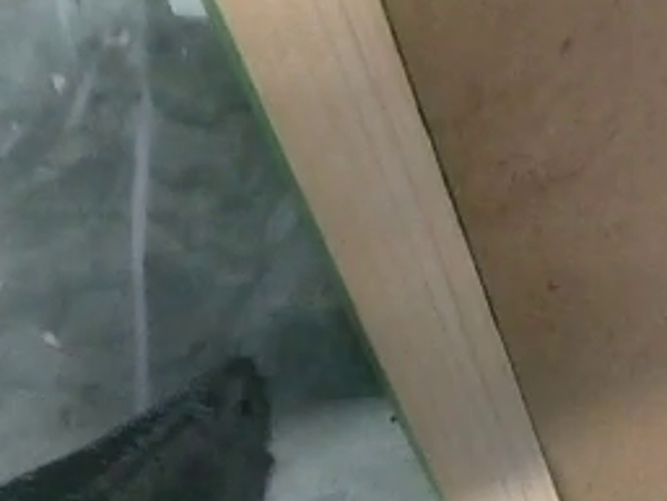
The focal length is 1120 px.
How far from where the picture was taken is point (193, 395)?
0.127 metres

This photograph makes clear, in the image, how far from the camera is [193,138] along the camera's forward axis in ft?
0.445

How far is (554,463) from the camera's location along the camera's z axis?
0.539ft

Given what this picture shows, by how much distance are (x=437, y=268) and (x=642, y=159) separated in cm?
3.0

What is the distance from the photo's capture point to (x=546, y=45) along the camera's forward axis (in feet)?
0.421

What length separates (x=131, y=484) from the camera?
10.0cm

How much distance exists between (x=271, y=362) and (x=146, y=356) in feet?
0.054

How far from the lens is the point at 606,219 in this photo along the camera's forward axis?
0.472 ft

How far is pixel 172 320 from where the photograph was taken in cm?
14.7

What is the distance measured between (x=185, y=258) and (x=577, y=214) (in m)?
0.050

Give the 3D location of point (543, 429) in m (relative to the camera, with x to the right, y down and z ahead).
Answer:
(0.031, 0.026, 0.160)

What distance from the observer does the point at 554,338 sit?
152 millimetres

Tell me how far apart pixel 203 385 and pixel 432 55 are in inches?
1.77

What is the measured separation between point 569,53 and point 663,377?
58 mm

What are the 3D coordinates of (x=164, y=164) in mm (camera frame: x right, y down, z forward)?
(-19, -10, 136)

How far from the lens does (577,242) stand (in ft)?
0.474

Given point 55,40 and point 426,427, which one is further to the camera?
point 426,427

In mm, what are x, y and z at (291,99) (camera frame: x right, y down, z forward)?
(-4, -16, 120)
